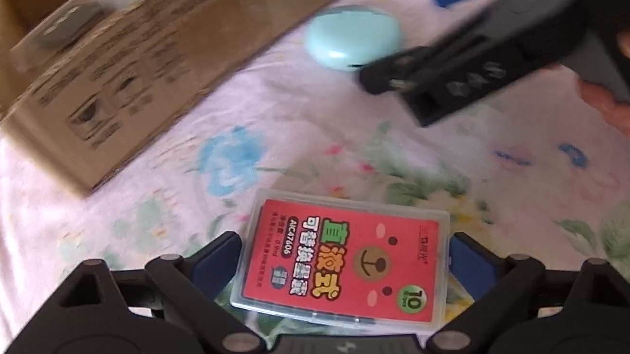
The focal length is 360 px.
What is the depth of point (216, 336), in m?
0.061
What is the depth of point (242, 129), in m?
0.187
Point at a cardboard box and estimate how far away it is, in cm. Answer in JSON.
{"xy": [140, 69], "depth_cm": 14.9}
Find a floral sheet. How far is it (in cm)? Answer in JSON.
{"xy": [527, 171], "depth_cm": 17.6}
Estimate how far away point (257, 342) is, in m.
0.060
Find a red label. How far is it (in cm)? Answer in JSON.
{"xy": [327, 260], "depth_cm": 13.7}
